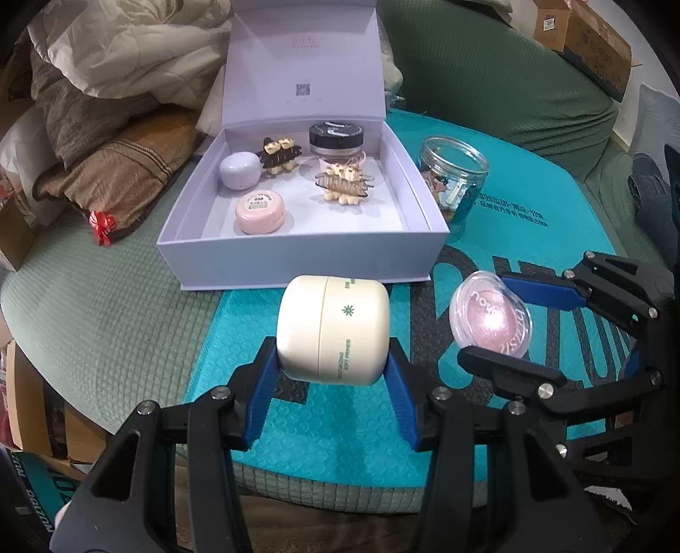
Q: In the frame, which way do you look from the teal bubble mailer seen at (322, 443) to find the open lavender gift box seen at (297, 262): down or up? Answer in JSON.
A: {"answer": "up"}
Q: Is the cream jar seen at (334, 334) narrow enough to fit between gripper fingers that open to 3.5 centimeters? Answer in JSON.
A: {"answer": false}
Q: compared to the cream jar seen at (334, 334), is the open lavender gift box seen at (297, 262) closer to or farther from the camera? Answer in JSON.
A: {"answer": "farther"}
Q: As the camera sees it, how much left or right, up or down, and forward or back does the cream jar seen at (334, 334) need to travel to get to the teal bubble mailer seen at (322, 443)? [centimetres] Count right and up and forward as positive. Answer in JSON.
A: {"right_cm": -0.8, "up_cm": -9.2, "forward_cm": 4.8}
